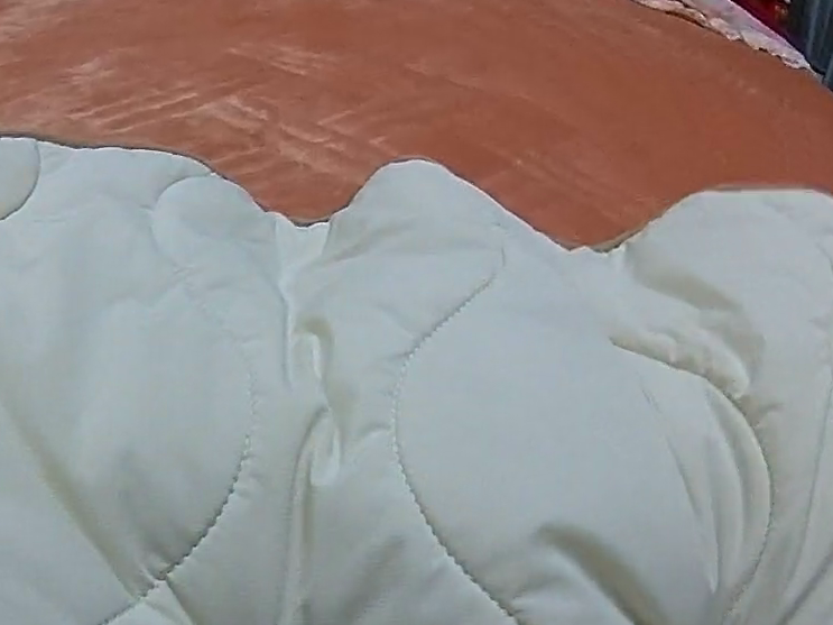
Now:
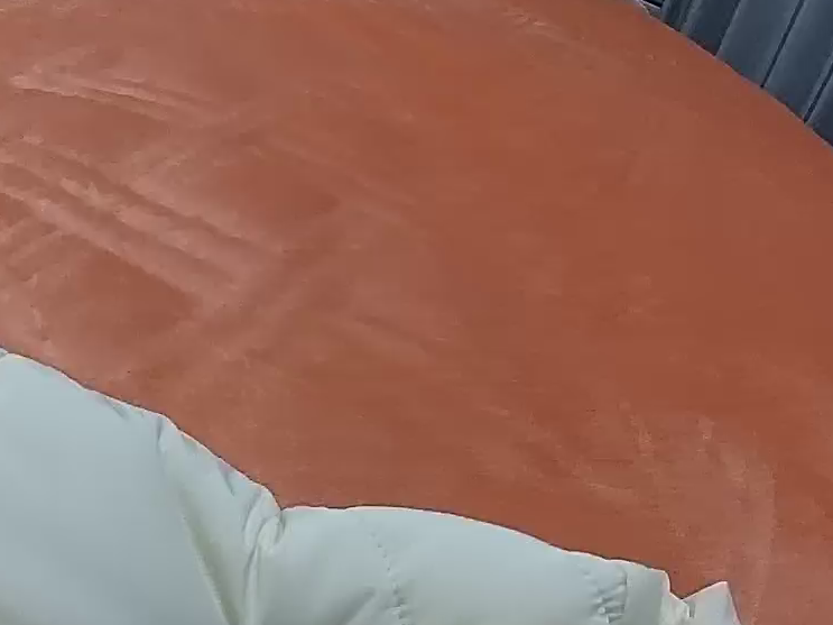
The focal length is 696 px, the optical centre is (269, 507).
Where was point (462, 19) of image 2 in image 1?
[695, 78]
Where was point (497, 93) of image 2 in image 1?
[746, 145]
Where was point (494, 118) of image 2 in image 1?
[753, 164]
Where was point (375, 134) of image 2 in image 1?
[687, 162]
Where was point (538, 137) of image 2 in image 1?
[785, 183]
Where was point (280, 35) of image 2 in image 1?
[581, 72]
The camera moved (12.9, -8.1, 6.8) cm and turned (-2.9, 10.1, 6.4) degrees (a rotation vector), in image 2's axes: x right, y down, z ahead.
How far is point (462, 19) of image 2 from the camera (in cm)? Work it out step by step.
Match in image 1: (695, 78)
Lens distortion: too large to triangulate
Depth by eye ≈ 53.4 cm
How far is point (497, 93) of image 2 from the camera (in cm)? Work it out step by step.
Match in image 1: (746, 145)
Lens distortion: too large to triangulate
Depth by eye ≈ 40.3 cm
